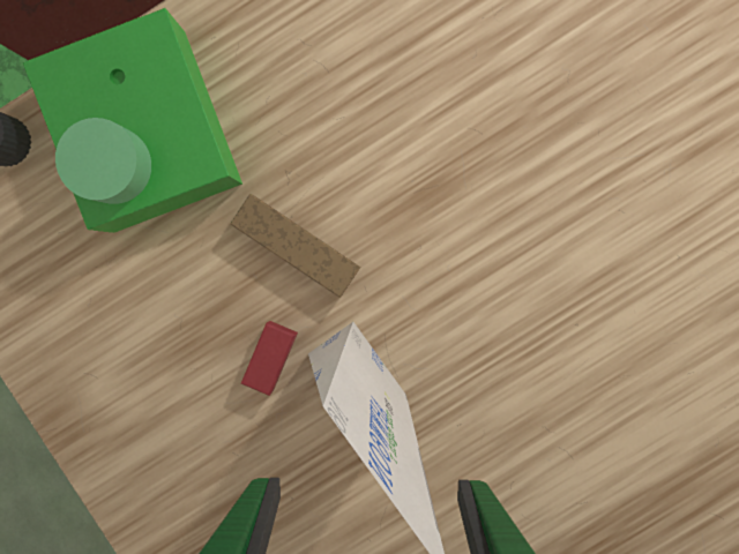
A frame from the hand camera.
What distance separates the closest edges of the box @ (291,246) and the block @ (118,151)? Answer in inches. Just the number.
0.4
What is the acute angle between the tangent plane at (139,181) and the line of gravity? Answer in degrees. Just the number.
0
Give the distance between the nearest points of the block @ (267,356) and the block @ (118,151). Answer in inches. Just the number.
3.2
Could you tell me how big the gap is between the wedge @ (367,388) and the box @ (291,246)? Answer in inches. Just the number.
0.6
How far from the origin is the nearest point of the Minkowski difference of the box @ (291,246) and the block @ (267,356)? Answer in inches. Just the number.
1.3
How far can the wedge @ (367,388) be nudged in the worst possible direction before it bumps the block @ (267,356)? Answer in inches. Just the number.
0.4
